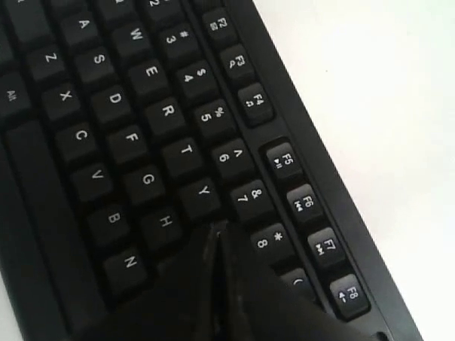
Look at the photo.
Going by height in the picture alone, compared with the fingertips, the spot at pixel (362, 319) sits lower.
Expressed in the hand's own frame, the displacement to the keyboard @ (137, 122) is 1.3 in to the left, 1.4 in up and 2.1 in forward.
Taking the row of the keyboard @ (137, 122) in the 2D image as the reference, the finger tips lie below it.
